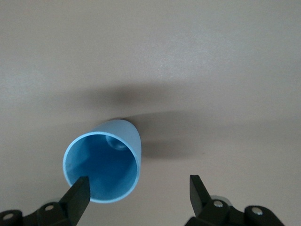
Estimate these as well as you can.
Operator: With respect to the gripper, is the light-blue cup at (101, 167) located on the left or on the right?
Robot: left
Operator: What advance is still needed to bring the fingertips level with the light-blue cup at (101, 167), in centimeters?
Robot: around 8.2 centimeters
